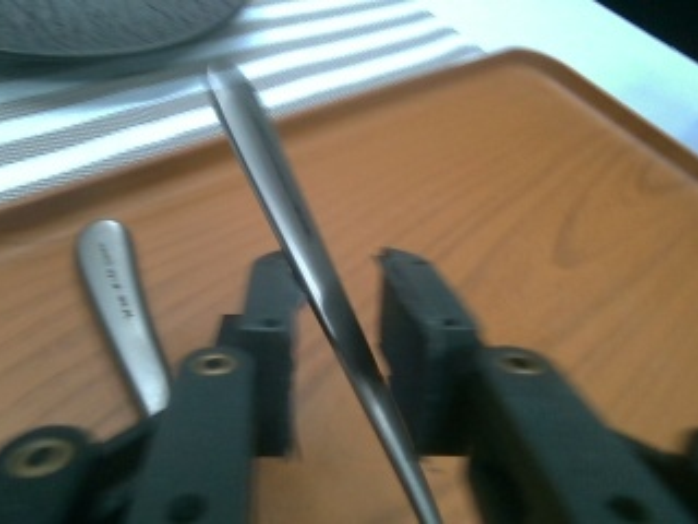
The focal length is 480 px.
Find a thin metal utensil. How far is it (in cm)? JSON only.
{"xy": [105, 260], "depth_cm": 14.5}
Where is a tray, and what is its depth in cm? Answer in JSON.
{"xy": [485, 169], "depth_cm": 23.5}
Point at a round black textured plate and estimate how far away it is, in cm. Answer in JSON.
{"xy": [14, 27], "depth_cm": 19.6}
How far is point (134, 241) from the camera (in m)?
0.160
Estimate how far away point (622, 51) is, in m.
0.385
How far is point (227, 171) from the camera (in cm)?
18.9
